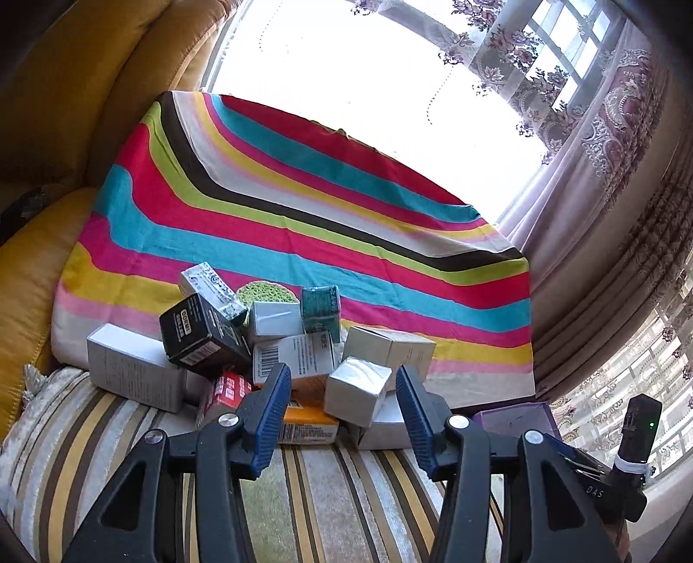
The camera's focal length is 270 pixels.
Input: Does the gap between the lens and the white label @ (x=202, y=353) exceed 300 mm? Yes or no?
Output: no
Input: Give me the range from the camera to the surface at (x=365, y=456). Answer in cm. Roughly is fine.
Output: 19 cm
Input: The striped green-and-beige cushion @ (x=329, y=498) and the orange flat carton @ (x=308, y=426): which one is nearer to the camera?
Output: the striped green-and-beige cushion
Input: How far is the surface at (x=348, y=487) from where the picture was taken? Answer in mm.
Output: 158 mm
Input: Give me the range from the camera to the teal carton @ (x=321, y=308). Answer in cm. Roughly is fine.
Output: 20 cm
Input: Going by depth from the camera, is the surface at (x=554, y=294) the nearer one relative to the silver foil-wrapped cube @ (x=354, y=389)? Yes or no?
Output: no
